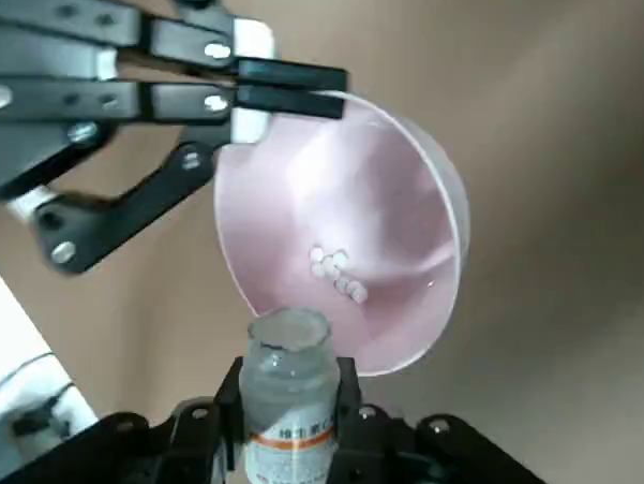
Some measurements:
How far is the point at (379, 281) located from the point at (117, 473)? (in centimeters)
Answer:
15 centimeters.
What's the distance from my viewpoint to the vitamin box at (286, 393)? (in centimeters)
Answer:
12 centimeters.
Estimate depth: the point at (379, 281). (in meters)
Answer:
0.22 meters.
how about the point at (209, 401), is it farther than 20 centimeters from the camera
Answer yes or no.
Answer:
No.
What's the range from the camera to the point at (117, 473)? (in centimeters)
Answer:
10 centimeters.
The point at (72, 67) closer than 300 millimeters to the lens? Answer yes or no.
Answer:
Yes.
